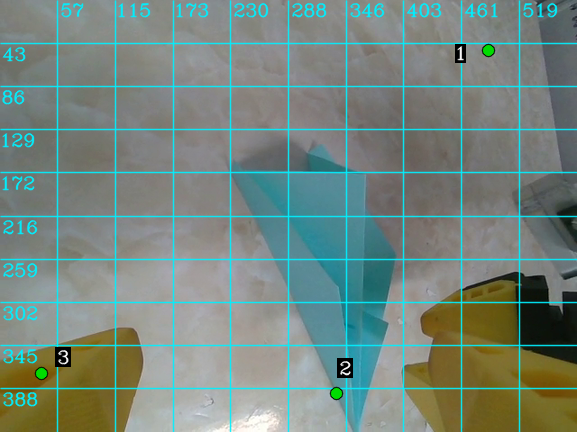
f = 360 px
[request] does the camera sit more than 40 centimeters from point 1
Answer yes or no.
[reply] Yes.
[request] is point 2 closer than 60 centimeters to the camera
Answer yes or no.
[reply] Yes.
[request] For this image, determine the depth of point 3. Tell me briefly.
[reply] 7.2 centimeters.
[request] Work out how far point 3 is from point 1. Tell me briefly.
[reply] roughly 60.5 centimeters
